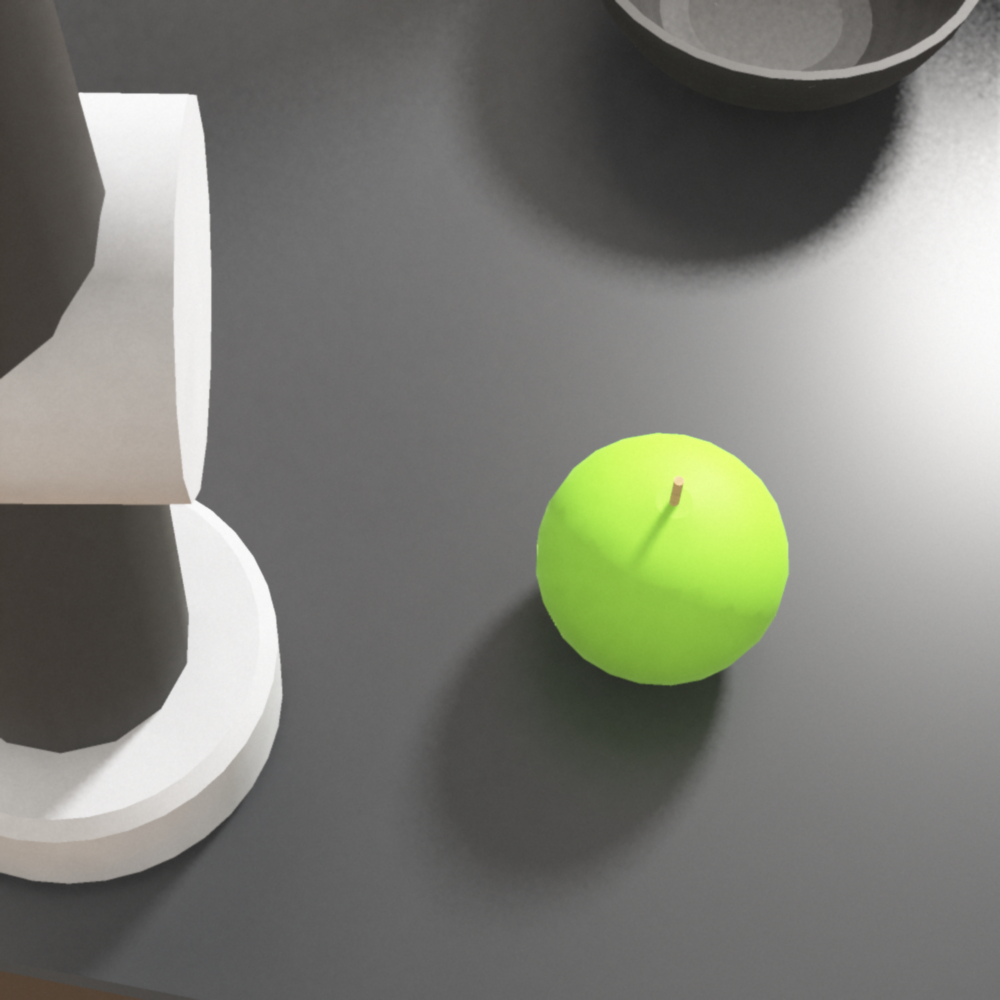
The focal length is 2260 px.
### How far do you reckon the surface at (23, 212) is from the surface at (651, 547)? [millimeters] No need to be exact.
228 millimetres

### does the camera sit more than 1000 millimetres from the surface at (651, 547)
No

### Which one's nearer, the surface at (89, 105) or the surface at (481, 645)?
The surface at (89, 105)

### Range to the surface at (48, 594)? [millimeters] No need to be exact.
456 millimetres

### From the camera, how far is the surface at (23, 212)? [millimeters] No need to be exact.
338 millimetres

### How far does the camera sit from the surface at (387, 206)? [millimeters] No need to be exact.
646 millimetres

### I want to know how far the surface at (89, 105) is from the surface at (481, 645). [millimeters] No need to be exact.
223 millimetres

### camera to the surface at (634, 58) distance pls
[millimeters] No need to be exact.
677 millimetres

